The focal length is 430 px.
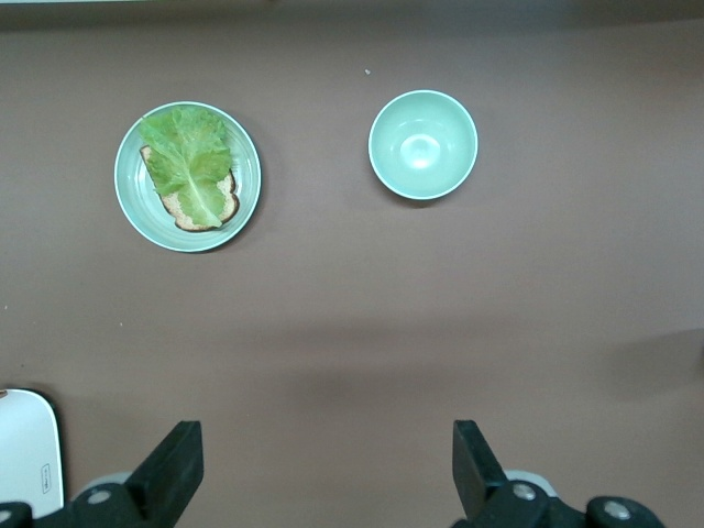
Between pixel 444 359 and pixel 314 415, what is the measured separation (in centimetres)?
20.3

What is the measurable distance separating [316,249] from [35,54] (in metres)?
0.472

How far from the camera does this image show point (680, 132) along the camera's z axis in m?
0.565

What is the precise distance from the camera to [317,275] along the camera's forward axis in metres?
0.595

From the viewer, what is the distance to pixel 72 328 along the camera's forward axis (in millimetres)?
612

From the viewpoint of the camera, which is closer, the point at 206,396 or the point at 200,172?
the point at 200,172

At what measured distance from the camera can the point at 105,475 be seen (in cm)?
62.8

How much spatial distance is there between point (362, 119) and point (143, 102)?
0.999 feet

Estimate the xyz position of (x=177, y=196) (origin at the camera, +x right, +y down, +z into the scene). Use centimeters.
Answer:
(-23.7, -9.6, 56.5)

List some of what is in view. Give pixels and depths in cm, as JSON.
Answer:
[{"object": "table", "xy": [327, 463], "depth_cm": 61.3}]

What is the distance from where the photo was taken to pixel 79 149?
1.946 ft

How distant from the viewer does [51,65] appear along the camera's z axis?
587 millimetres

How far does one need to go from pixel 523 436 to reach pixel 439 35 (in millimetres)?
565

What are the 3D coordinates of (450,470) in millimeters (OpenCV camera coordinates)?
(136, 289, 608)

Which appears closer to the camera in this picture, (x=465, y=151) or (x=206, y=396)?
(x=465, y=151)

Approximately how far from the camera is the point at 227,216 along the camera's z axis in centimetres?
57.6

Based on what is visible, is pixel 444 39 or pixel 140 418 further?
pixel 140 418

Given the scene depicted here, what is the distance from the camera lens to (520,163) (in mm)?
575
